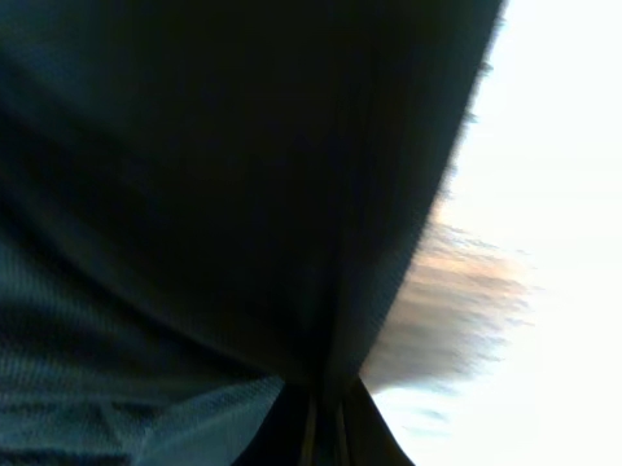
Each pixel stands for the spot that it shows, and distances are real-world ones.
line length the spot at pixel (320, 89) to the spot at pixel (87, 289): 0.065 m.
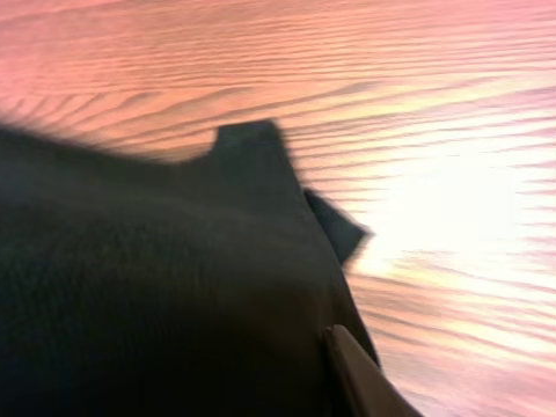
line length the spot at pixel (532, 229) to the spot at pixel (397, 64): 0.130 m.
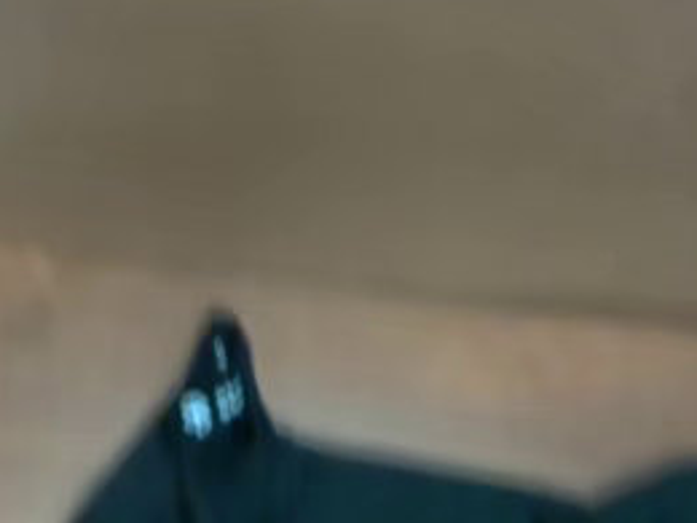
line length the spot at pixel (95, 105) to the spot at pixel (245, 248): 0.185 m.
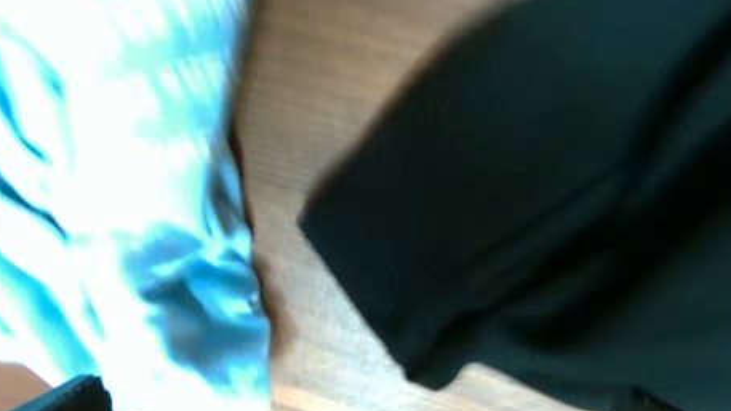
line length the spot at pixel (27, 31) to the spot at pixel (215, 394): 0.137 m.
